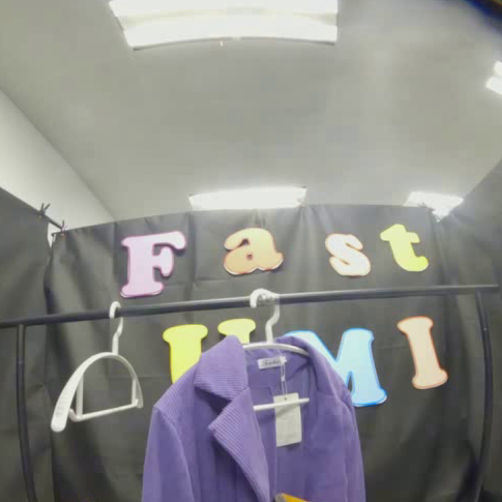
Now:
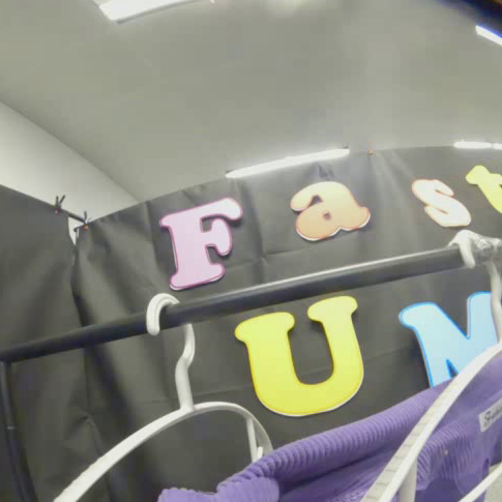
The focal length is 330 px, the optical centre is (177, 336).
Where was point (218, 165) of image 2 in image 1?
[186, 190]
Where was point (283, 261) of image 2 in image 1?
[208, 287]
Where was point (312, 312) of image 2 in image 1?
[221, 327]
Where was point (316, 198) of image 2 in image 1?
[245, 240]
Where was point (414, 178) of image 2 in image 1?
[331, 232]
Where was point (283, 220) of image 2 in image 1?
[215, 255]
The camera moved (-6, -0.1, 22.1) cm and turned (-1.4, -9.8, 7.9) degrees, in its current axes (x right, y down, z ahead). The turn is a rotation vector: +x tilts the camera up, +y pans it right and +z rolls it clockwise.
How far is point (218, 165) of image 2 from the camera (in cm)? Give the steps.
Match in image 1: (186, 190)
Lens distortion: too large to triangulate
Depth by eye ~ 239.6 cm
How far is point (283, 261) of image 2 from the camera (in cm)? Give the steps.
Match in image 1: (208, 287)
Lens distortion: too large to triangulate
Depth by eye ~ 90.4 cm
